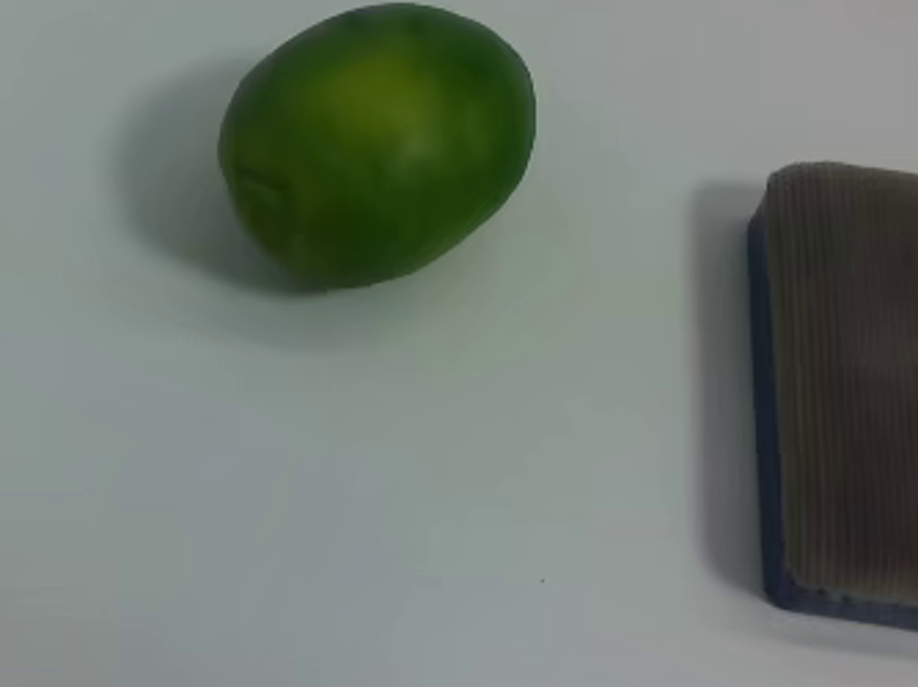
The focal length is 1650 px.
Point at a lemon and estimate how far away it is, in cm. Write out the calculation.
Pixel: (377, 144)
Opposite edges: (248, 229), (509, 46)
Span in the image = √((509 - 248)² + (229 - 46)²) = 319 px
Real span ≈ 5.6 cm
Depth = focal length · real span / span in the image = 1650 · 5.6 / 319 = 29.0 cm
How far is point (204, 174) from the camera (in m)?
0.335
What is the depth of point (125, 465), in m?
0.302
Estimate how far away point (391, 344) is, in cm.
31.4
